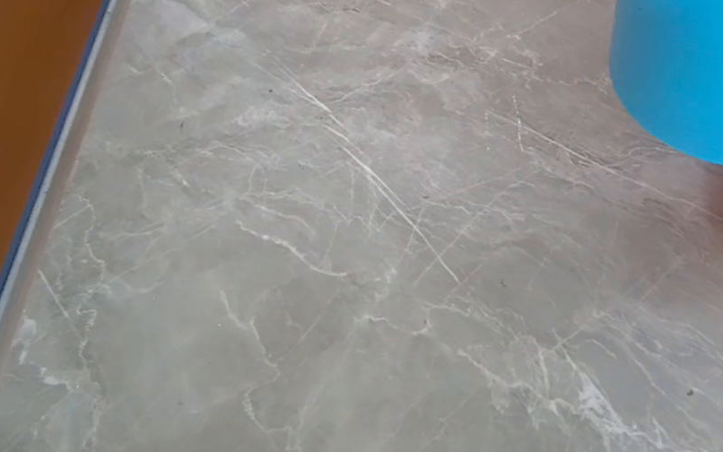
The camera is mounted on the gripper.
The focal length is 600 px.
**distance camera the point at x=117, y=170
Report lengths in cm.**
Roughly 44.4 cm

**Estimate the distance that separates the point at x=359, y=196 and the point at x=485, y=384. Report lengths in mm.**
Roughly 133 mm

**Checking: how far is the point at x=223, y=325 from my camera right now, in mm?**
Roughly 366 mm

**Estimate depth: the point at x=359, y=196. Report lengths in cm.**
Roughly 37.7 cm

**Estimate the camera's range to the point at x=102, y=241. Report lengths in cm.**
Roughly 42.1 cm

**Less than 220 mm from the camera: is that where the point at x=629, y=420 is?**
No

